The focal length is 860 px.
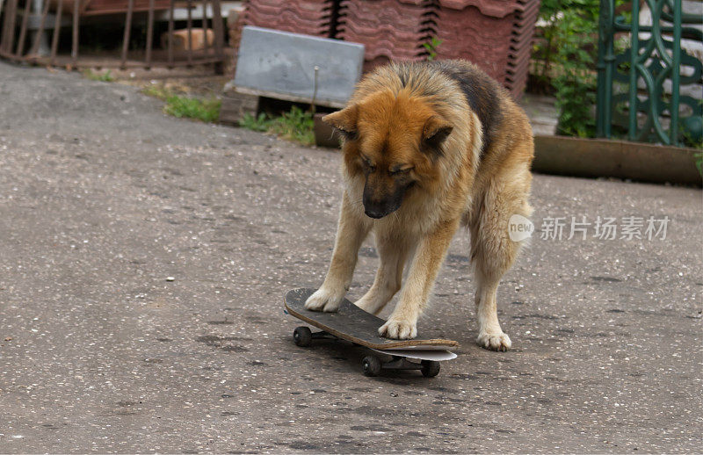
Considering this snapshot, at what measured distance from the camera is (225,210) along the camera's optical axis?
24.3 ft

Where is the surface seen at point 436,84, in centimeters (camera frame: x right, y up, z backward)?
(46, 77, -463)

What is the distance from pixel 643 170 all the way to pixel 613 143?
1.45 ft

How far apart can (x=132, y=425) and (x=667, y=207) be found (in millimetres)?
6415

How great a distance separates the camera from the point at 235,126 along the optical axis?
10.1m

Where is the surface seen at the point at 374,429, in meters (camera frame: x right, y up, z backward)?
(0.10, -0.90, -3.86)

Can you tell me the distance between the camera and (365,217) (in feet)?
15.7

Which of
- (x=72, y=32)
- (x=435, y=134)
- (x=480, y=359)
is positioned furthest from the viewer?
(x=72, y=32)

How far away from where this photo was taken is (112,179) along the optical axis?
780 cm

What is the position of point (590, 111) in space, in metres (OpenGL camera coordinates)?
(3.11, 1.51, -11.16)

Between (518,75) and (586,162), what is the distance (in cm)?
169

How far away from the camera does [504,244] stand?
17.2ft

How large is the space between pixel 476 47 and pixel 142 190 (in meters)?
4.61

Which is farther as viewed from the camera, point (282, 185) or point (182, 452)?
point (282, 185)

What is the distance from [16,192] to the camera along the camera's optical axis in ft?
23.4

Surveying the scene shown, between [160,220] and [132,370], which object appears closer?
[132,370]

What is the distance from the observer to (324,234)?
23.4ft

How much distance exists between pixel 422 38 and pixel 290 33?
156 centimetres

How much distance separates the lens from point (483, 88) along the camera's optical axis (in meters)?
5.18

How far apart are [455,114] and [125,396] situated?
221cm

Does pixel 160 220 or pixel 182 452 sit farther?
pixel 160 220

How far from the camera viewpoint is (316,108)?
10242 mm

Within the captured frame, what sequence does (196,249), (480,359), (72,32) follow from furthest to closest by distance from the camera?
(72,32)
(196,249)
(480,359)
